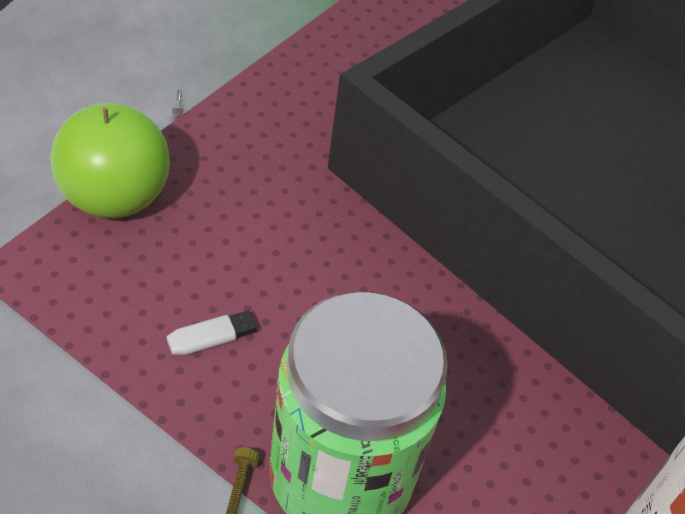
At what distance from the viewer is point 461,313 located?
55.6 centimetres

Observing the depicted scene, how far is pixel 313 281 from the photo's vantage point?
0.56 meters

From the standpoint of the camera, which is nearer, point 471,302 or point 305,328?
point 305,328

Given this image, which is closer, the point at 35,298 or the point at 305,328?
the point at 305,328

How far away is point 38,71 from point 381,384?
0.36 m

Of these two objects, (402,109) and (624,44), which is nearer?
(402,109)

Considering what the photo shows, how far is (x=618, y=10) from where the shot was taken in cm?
70.5

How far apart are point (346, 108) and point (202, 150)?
0.326 feet

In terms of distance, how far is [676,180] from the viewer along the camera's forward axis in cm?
63.2

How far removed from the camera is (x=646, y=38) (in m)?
0.70

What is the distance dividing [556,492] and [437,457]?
0.198 feet

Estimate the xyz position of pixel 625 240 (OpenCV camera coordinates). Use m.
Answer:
(0.166, -0.010, 0.597)

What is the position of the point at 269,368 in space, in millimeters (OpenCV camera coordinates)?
(-38, 57, 521)

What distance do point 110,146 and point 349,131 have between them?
0.13 m

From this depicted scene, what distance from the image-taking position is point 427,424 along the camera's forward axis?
0.41 metres

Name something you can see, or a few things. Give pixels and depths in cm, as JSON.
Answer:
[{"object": "plug", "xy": [211, 333], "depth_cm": 52.2}, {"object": "bolt", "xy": [177, 107], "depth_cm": 62.1}]

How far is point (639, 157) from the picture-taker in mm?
641

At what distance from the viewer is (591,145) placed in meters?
0.64
